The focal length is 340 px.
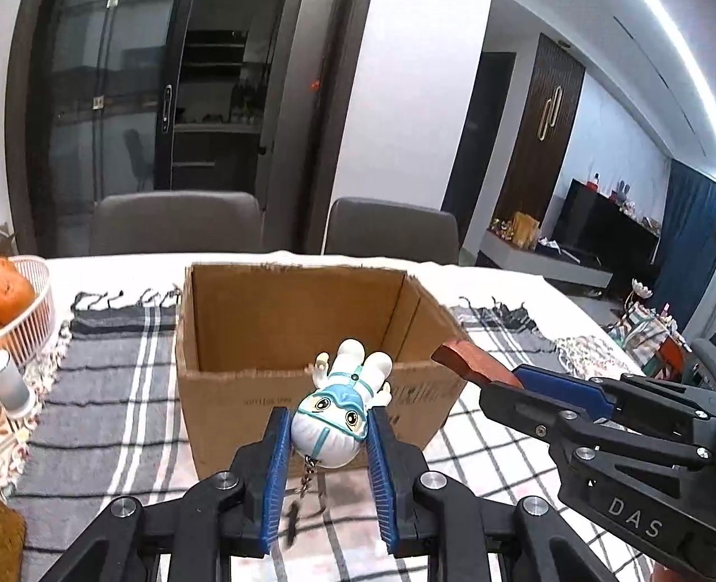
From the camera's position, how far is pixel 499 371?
0.155 m

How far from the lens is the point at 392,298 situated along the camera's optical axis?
0.391m

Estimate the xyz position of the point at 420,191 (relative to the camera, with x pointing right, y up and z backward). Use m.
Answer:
(0.317, 0.499, -1.653)

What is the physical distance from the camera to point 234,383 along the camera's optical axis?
0.644ft

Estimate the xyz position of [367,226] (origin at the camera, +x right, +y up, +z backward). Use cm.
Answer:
(2.4, 15.3, -80.9)

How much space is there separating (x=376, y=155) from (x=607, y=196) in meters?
3.113

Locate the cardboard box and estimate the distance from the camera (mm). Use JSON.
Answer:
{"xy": [243, 397], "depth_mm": 205}

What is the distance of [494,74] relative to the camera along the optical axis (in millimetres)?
2596

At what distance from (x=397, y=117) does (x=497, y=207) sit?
1.716 meters

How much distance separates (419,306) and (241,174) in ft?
10.443

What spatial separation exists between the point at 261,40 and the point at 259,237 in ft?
10.130

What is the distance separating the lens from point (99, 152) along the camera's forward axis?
1119 millimetres

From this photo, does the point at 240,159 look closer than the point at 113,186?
No

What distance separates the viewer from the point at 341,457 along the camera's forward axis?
105mm

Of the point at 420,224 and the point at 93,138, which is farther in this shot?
the point at 93,138

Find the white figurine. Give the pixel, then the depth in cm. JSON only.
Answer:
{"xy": [339, 411], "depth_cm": 10.8}

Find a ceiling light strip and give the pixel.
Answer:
(690, 60)

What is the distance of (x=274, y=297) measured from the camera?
34.0 cm

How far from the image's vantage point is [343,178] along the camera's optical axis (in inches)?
58.75

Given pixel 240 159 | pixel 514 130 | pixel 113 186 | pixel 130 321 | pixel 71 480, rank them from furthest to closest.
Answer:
pixel 240 159 > pixel 514 130 > pixel 113 186 > pixel 130 321 > pixel 71 480
